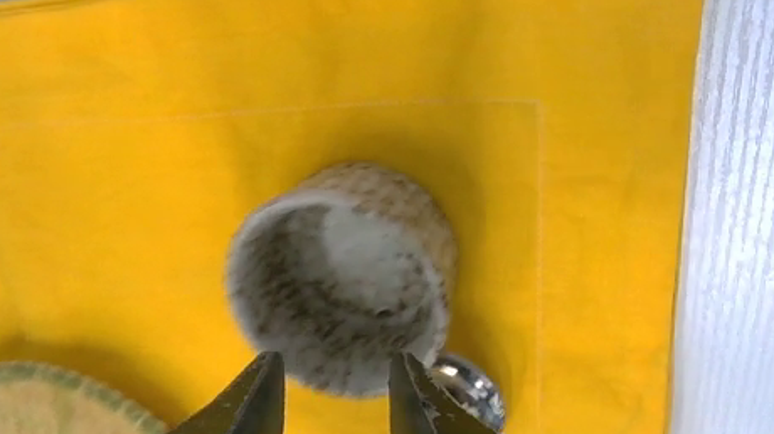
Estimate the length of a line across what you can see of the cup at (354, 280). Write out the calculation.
Real size ≈ 7.5 cm
Endpoints: (248, 338), (449, 229)
Size in the image = sqrt((449 - 248)^2 + (338 - 229)^2) = 229 px
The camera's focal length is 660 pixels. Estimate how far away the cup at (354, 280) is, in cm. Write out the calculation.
Depth = focal length * real size / size in the image = 660 * 7.5 / 229 = 21.6 cm
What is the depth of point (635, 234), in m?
0.20
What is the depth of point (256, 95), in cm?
21.9
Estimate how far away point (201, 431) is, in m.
0.10
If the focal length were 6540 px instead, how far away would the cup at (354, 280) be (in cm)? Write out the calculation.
Depth = focal length * real size / size in the image = 6540 * 7.5 / 229 = 214.2 cm
